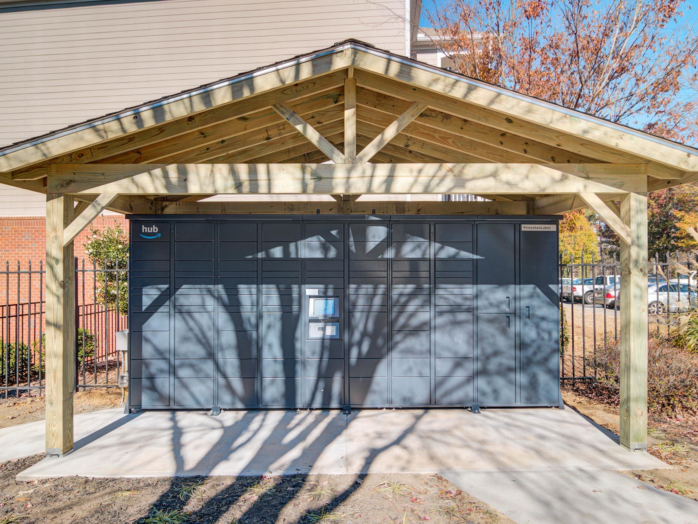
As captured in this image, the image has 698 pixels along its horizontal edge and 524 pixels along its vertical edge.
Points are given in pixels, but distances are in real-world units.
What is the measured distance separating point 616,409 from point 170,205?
6.52 meters

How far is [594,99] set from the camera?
27.9 ft

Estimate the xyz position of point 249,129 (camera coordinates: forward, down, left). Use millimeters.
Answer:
(4398, -1438, 1075)

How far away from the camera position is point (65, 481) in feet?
11.8

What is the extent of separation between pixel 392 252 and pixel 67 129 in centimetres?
361

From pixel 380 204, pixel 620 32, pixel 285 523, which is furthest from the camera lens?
pixel 620 32

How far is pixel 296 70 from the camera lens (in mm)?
3649

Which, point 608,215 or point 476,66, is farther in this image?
point 476,66

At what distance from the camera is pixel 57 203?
3.97m

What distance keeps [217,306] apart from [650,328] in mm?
6732

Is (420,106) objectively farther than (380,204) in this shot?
No

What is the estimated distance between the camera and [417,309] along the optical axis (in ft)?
16.8

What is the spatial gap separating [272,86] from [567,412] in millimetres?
5094

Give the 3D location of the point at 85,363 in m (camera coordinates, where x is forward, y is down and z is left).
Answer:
(6.88, 1.73, 4.48)

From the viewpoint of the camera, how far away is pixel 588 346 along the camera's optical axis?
8.91 metres

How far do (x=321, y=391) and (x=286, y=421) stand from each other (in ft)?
1.84

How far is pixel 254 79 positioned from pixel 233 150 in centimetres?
136

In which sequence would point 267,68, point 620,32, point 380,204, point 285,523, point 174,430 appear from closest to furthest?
point 285,523 < point 267,68 < point 174,430 < point 380,204 < point 620,32

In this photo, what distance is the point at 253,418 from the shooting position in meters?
4.89

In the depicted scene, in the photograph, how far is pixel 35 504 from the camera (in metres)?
3.27

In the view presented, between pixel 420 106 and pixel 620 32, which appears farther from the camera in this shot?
pixel 620 32

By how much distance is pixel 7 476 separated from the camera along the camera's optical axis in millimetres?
3717

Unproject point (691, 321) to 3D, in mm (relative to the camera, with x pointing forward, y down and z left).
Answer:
(5870, 853, -4914)
